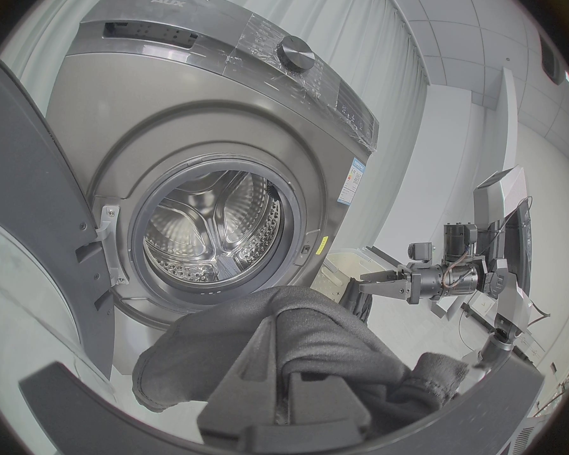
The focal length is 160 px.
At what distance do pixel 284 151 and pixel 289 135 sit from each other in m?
0.03

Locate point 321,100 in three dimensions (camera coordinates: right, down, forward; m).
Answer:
(0.062, -0.209, 0.226)

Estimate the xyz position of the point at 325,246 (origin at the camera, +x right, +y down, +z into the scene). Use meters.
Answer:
(0.115, 0.053, 0.448)

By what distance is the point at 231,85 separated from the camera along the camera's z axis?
15.9 centimetres

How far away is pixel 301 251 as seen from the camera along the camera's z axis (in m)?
0.41

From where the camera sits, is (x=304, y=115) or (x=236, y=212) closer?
(x=304, y=115)

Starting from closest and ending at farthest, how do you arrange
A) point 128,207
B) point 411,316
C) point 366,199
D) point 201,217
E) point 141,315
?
point 128,207, point 141,315, point 201,217, point 411,316, point 366,199

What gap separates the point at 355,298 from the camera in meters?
0.58

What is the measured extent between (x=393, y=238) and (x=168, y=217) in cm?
256.8

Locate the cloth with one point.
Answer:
[329, 331]

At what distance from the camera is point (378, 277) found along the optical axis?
295 millimetres

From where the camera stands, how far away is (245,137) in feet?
0.70

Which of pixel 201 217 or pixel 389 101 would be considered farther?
pixel 389 101

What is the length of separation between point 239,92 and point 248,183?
39.8 cm

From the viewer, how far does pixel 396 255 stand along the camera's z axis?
6.780 ft

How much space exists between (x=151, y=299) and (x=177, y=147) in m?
0.26

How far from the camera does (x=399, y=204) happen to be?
2.06 meters

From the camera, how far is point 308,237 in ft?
1.30
